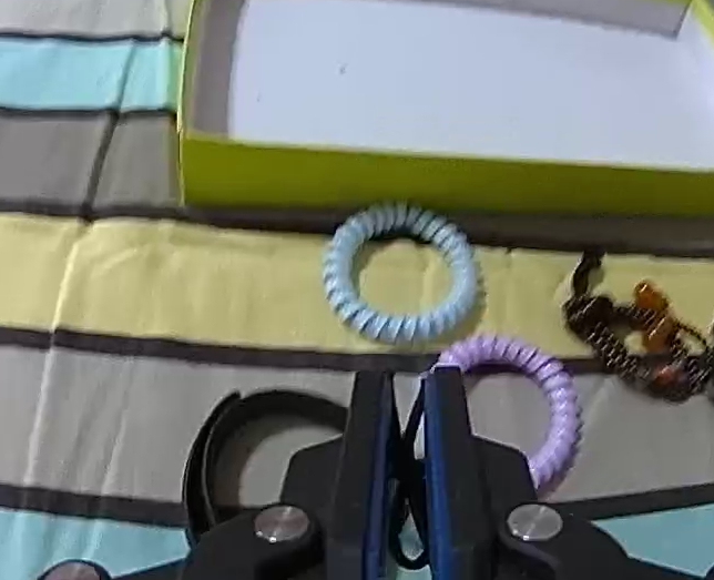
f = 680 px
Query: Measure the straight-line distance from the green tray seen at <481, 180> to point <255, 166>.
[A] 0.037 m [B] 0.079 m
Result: B
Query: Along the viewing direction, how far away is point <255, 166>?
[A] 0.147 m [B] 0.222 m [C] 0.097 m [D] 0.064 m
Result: B
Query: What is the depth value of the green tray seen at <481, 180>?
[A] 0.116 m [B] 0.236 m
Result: B
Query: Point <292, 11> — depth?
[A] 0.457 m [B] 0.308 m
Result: B
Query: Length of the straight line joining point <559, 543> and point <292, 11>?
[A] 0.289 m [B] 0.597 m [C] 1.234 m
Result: A
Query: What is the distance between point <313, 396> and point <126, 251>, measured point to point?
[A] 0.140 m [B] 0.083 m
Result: B
